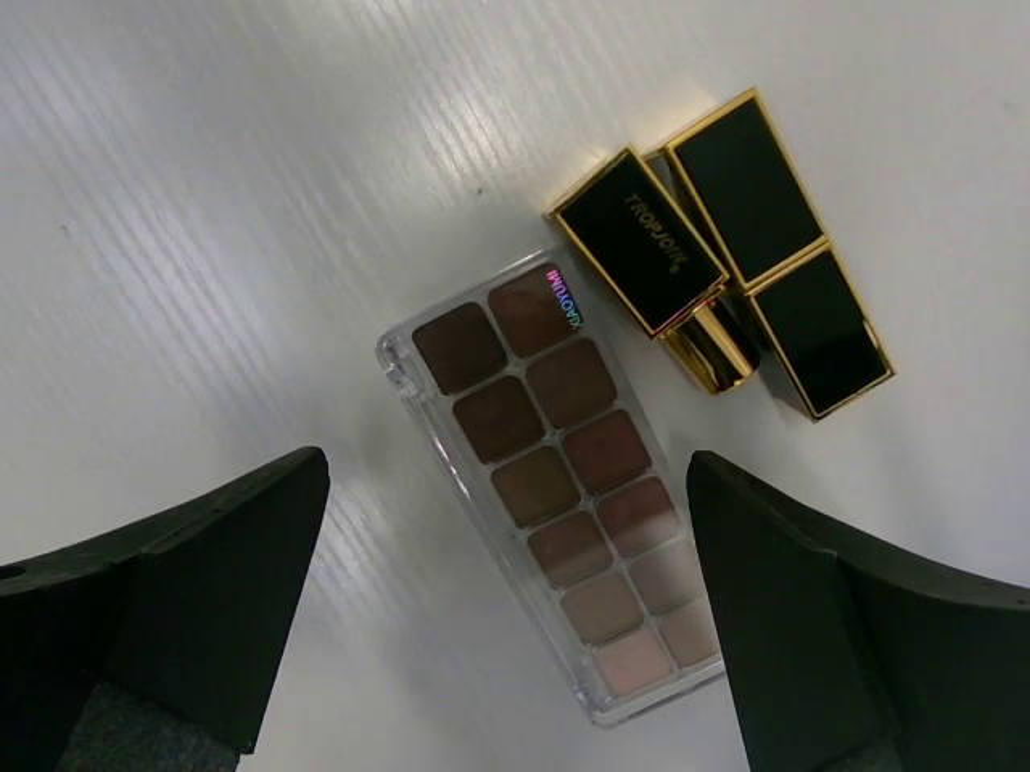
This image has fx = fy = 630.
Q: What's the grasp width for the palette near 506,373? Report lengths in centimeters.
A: 5.3 centimetres
